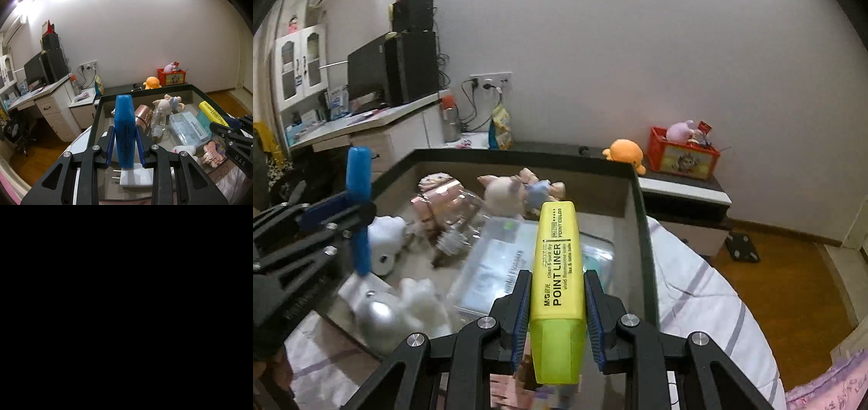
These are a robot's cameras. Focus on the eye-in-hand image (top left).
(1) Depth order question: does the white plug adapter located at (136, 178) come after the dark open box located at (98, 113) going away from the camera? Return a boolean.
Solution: false
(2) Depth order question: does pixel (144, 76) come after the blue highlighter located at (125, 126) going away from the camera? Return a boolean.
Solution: true
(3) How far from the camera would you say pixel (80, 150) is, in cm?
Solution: Its depth is about 17.9 cm.
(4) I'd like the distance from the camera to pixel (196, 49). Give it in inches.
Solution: Its depth is about 38.6 in.
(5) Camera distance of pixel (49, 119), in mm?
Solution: Around 822 mm.
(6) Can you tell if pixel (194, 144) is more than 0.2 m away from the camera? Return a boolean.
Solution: false
